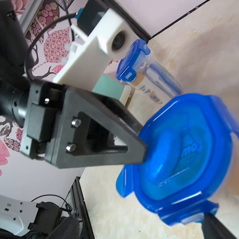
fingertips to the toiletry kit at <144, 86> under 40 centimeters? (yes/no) Yes
